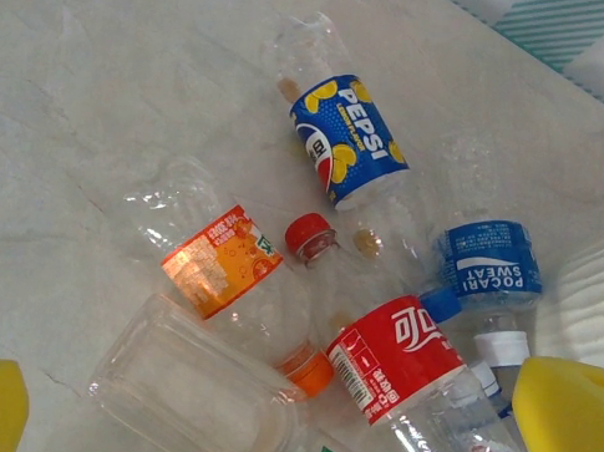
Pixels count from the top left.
Question: From the camera's view, does the orange-labelled bottle @ (222,262) sit to the right or to the left of the red-labelled bottle @ (397,361)?
Answer: Left.

Question: Against the Pocari Sweat bottle @ (485,262), is the red-labelled bottle @ (397,361) down or up in the picture?
Answer: Down.

Question: From the camera's view, does the Pepsi bottle @ (348,143) sit to the right or to the left of the orange-labelled bottle @ (222,262)?
Answer: Right.

Question: The Pepsi bottle @ (348,143) is the target. Which way does the Pocari Sweat bottle @ (485,262) have to move in the image to reach it, right or left?
Answer: Left.

